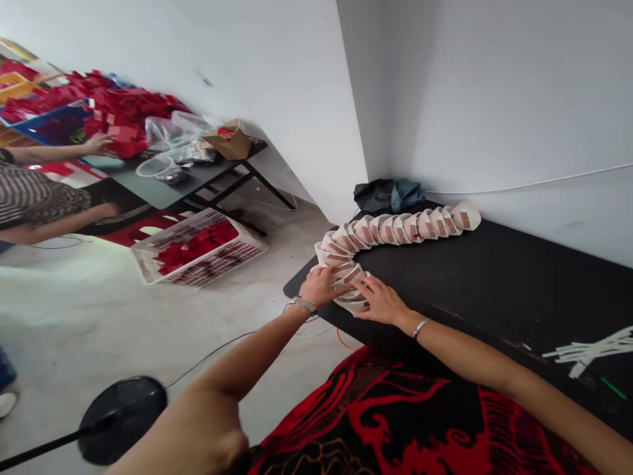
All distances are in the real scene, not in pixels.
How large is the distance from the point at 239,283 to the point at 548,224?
65.99 inches

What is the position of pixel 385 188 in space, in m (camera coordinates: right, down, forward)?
(0.215, -0.206, 0.615)

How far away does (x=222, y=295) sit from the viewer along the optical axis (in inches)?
62.91

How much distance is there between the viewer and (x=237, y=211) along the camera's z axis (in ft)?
6.284

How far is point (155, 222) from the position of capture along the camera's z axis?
70.62 inches

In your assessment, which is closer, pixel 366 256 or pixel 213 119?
pixel 366 256

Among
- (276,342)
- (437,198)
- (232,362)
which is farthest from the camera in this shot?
(437,198)

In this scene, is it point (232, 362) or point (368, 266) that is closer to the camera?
point (232, 362)

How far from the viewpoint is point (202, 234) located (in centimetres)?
177.4

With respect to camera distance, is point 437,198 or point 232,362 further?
point 437,198

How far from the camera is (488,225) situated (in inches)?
22.16

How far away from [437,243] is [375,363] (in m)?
0.444

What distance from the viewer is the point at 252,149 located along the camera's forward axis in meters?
1.066

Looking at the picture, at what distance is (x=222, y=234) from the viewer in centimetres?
161.3

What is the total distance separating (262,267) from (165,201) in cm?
75.4

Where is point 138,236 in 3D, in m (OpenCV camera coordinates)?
(-1.290, -0.016, 1.949)

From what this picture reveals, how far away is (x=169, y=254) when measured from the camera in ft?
5.544

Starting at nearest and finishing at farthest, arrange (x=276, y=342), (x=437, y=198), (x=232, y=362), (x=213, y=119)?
(x=232, y=362) → (x=276, y=342) → (x=437, y=198) → (x=213, y=119)

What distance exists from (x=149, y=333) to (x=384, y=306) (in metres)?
1.894

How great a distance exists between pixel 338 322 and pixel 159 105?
164.3 centimetres

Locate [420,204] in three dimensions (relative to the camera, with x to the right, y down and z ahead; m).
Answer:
(0.329, -0.142, 0.603)

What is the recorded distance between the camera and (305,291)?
49.4 cm

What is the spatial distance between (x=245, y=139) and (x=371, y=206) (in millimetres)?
777
